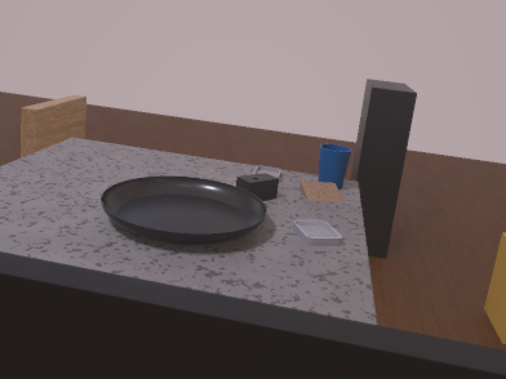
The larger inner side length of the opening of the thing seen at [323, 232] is 0.063 metres.
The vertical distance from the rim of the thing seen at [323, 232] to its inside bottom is 0.008 metres.
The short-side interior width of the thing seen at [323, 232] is 0.049 metres.
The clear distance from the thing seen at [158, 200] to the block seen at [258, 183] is 0.022 metres.
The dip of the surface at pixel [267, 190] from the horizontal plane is 90°.
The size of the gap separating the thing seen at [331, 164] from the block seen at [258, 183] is 0.136 metres.
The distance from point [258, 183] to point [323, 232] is 0.160 metres.
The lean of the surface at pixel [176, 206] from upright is 90°.
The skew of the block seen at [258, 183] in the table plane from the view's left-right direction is 41°.
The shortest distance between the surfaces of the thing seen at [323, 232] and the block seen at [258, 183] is 0.114 metres.
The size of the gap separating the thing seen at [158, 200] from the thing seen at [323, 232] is 0.047 metres.
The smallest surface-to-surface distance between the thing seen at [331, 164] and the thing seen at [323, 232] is 0.216 metres.
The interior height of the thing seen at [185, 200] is 0.025 metres.
